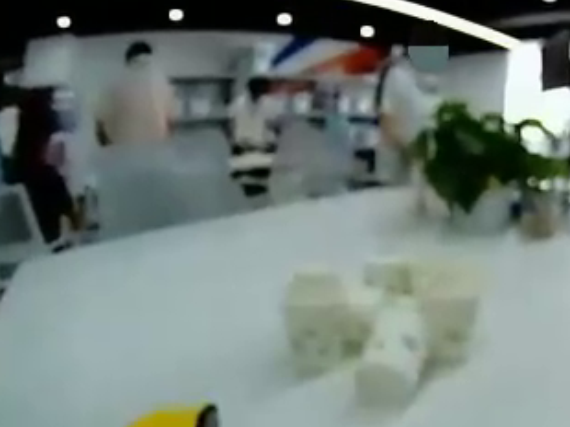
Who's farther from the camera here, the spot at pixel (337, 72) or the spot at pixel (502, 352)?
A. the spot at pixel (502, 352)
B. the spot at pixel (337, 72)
B. the spot at pixel (337, 72)

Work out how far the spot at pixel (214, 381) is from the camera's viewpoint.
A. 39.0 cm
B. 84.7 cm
A. 39.0 cm

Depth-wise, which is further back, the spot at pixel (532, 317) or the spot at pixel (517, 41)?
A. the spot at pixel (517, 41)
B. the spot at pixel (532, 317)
A. the spot at pixel (517, 41)

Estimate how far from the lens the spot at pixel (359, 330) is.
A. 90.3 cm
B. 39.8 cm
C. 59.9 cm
B. 39.8 cm

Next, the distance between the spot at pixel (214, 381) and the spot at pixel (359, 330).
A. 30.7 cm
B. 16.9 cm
B. 16.9 cm

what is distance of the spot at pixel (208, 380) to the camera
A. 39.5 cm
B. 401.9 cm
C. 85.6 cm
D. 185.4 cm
A. 39.5 cm

